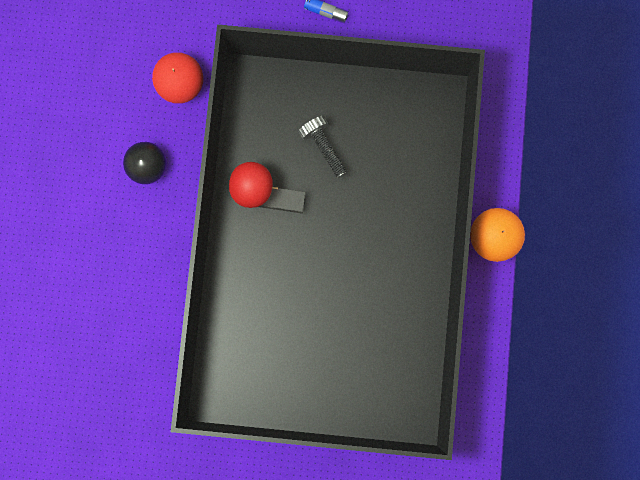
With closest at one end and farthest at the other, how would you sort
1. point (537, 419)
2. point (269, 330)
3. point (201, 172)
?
1. point (201, 172)
2. point (269, 330)
3. point (537, 419)

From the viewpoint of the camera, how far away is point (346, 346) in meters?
1.410

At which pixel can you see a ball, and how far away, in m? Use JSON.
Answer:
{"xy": [144, 163], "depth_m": 1.378}

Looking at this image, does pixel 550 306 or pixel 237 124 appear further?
pixel 550 306

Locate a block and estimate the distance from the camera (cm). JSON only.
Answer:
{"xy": [286, 200], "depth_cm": 141.3}

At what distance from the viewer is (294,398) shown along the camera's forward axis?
4.598 ft

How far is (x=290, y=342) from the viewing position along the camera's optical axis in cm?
141.1

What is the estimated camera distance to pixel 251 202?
4.459 feet

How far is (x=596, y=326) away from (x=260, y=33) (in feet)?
4.383

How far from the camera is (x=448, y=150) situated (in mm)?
1443

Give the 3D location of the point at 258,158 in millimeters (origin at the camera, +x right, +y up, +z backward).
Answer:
(-98, 130, -1442)

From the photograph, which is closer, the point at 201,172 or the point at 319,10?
the point at 201,172

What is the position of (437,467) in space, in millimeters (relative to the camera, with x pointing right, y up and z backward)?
(181, -351, -1393)

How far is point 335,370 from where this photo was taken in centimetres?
140.6

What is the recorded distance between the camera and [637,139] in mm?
2340

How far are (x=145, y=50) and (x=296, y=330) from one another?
0.514 m

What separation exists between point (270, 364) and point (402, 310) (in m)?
0.223

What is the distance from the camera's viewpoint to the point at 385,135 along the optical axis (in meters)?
1.446

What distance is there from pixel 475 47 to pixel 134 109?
0.560 metres
